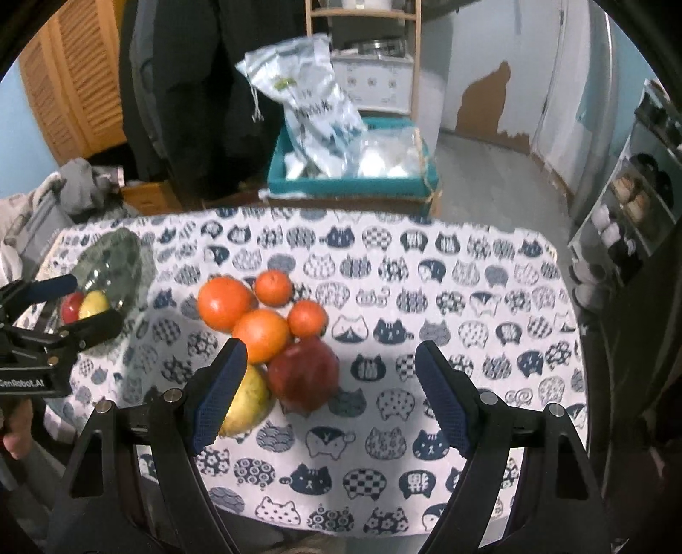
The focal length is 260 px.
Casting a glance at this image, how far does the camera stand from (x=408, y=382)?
269mm

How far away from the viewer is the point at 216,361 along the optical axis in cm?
9.4

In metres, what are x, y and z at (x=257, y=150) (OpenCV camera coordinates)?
(-0.193, -0.335, 0.627)

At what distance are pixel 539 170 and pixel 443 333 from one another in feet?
5.393

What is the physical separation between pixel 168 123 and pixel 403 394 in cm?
70.3

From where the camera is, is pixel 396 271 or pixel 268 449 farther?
pixel 396 271

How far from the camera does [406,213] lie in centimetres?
55.2

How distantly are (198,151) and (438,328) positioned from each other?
655mm

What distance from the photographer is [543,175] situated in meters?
1.133

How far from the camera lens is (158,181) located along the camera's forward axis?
0.784m

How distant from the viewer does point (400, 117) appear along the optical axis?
2.092 ft

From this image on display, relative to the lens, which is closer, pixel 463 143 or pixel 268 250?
pixel 268 250

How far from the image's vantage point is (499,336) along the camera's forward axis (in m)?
0.282

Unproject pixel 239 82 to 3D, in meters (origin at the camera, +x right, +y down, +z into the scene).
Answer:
(-0.211, -0.452, 0.466)

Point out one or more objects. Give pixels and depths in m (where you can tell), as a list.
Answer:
- glass bowl (113, 256)
- oranges (261, 335): 0.249 m
- yellow pear (247, 405): 0.211 m
- dark red apple (304, 374): 0.220 m

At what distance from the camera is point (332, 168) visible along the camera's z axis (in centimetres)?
53.4

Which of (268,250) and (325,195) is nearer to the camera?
(268,250)

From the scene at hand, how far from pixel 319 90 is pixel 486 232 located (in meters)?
0.477
